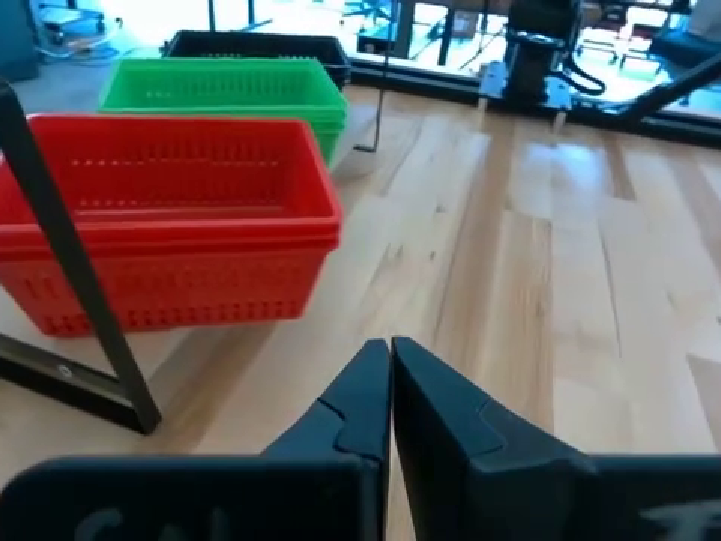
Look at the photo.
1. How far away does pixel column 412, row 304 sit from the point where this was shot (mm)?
~343 millimeters
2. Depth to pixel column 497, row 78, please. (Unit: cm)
~69.5 centimeters
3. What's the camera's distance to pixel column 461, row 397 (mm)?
~75 millimeters
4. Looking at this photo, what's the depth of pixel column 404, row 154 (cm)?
~53.8 centimeters
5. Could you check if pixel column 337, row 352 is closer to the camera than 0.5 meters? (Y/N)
Y
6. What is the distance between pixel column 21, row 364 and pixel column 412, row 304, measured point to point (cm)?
~23.7 centimeters
